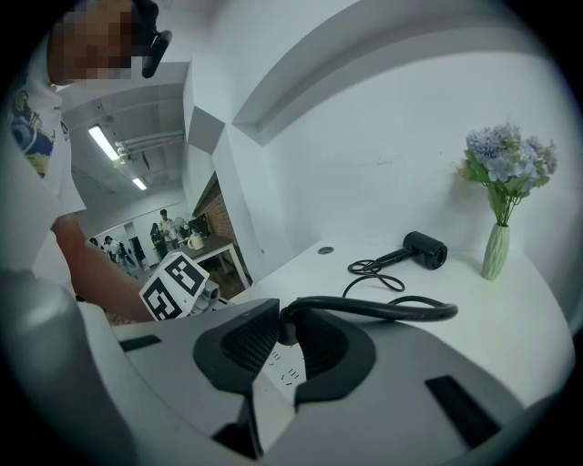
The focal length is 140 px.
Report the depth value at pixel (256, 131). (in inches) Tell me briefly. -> 29 in from the camera.
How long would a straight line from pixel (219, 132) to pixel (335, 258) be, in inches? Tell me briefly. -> Estimated: 39 in.
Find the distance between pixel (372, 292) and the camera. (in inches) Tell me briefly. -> Maybe 11 in.
